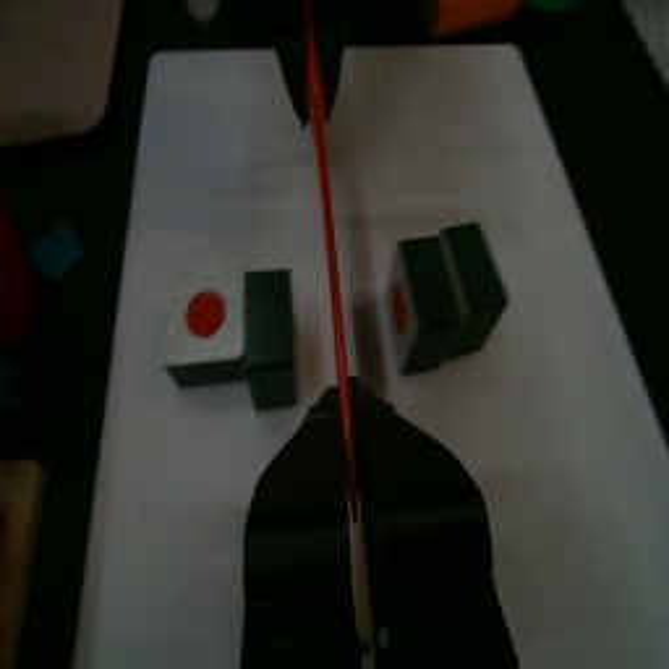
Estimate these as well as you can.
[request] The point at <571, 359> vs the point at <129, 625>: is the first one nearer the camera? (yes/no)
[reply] no
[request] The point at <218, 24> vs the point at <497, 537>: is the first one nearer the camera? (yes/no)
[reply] no
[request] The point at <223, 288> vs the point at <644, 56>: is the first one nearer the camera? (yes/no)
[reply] yes
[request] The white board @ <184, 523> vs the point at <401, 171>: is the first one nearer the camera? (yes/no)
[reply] yes
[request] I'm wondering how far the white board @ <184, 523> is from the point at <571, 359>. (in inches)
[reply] 7.4
